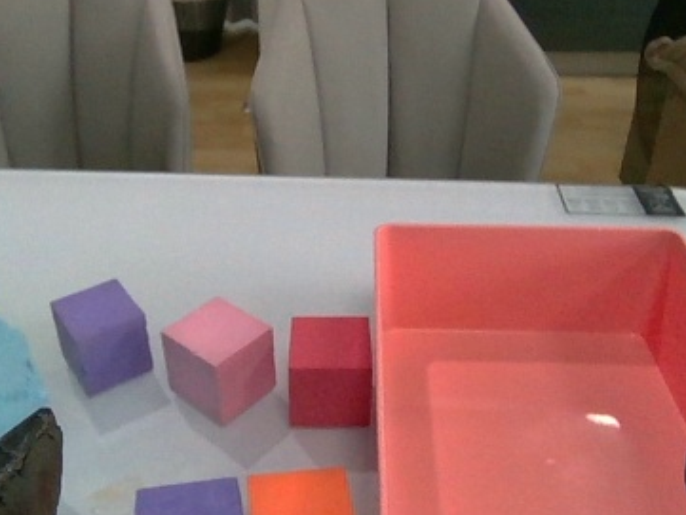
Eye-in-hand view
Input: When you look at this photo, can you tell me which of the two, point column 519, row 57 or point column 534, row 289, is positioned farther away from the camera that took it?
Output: Of point column 519, row 57 and point column 534, row 289, the one sitting further away is point column 519, row 57.
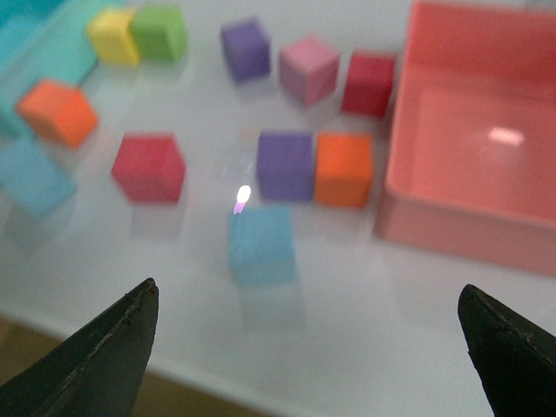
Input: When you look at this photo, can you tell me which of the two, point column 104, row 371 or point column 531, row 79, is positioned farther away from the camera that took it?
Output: Of point column 104, row 371 and point column 531, row 79, the one sitting further away is point column 531, row 79.
